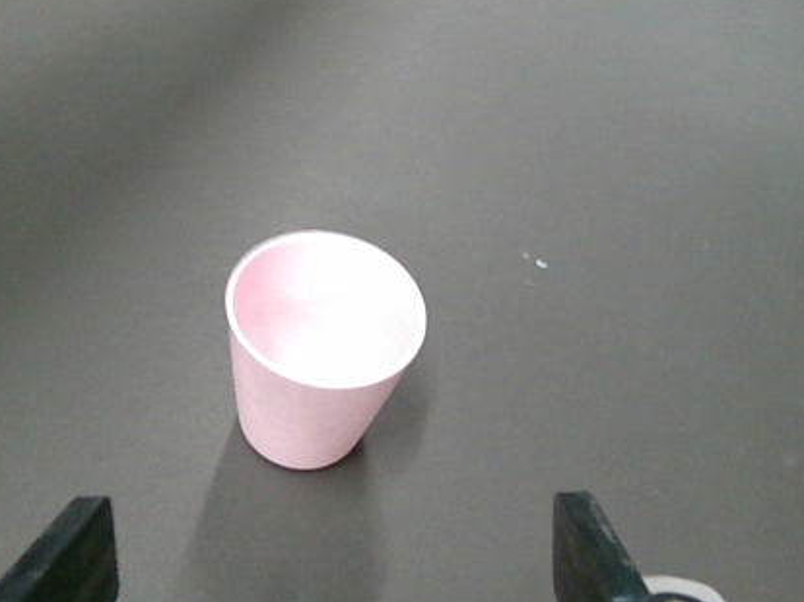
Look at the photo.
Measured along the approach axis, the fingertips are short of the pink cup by 16.4 cm.
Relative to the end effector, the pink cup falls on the left.
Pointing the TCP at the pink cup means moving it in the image up.
